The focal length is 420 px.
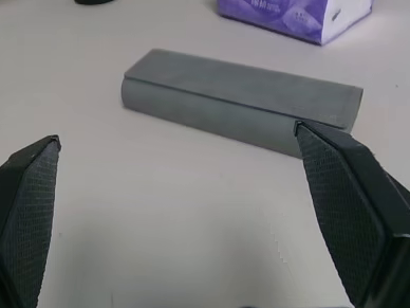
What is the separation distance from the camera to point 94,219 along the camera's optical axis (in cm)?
22.5

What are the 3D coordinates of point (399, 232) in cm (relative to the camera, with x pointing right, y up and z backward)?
(3.6, -1.4, -8.4)

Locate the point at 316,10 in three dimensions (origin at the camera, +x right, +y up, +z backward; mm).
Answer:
(92, 120, -353)

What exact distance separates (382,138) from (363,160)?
0.602 ft

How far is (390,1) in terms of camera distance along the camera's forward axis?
0.442m

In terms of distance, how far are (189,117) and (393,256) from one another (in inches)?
8.15

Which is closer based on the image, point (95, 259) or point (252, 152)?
point (95, 259)

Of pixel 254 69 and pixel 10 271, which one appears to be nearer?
pixel 10 271

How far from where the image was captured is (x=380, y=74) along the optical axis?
33.3cm

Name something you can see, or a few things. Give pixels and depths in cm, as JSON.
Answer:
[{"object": "case", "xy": [242, 98], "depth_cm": 25.8}]

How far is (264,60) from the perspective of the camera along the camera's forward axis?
14.02 inches

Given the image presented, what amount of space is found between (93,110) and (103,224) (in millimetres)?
114

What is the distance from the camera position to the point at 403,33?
1.264 ft

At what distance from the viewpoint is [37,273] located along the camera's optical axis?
3.84 inches

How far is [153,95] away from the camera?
0.288 meters

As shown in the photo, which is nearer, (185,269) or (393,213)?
(393,213)

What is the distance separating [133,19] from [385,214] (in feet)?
1.302

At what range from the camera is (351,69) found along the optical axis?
34.1 centimetres
